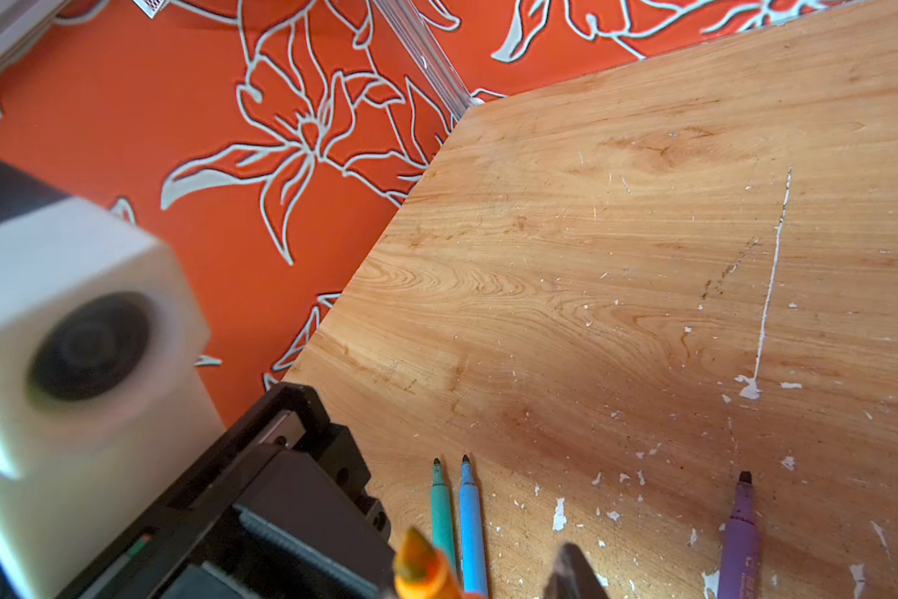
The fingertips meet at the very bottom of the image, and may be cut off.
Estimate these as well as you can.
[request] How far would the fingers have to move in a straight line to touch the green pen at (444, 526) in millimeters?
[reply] I estimate 253 millimetres.
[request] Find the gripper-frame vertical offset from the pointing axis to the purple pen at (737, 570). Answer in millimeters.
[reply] Move 112 millimetres down.
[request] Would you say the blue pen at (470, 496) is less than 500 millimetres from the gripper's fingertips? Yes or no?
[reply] yes
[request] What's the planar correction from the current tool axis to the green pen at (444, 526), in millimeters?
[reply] Move the gripper 30 millimetres left and 190 millimetres down.
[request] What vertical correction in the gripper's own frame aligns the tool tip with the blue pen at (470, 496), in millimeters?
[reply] In gripper coordinates, the vertical correction needed to align with the blue pen at (470, 496) is 171 millimetres down.
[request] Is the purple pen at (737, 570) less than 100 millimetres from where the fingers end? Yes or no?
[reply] no
